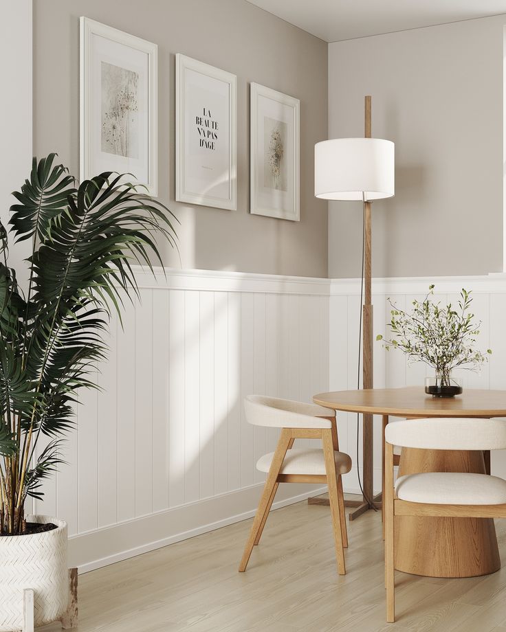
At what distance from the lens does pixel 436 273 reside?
4730 mm

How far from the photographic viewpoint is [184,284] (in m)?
3.81

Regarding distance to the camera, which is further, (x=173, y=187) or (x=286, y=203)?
(x=286, y=203)

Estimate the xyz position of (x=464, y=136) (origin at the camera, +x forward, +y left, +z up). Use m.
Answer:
(4.64, -1.20, 1.02)

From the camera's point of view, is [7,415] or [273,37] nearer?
[7,415]

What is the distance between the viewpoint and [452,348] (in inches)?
137

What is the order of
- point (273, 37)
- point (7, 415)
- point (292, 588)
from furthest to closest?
point (273, 37) → point (292, 588) → point (7, 415)

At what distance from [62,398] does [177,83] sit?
5.75 feet

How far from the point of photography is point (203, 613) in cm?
288

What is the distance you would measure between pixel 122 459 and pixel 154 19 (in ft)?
6.44

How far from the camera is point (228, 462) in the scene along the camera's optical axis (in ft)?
13.7

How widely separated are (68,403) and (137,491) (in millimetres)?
591

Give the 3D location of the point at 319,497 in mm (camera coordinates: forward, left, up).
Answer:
(4750, -384, -1049)

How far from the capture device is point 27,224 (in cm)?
270

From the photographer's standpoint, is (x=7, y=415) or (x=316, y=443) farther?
(x=316, y=443)

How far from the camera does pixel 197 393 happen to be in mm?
3939

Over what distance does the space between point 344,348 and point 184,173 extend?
5.48 ft

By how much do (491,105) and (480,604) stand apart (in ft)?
9.13

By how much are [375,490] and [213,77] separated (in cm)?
254

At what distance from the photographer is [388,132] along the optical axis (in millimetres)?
4852

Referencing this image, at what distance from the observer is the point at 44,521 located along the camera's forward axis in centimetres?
276

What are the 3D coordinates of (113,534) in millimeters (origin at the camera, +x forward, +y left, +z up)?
(3471, 592, -926)

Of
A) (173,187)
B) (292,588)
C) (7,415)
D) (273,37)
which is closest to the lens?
(7,415)
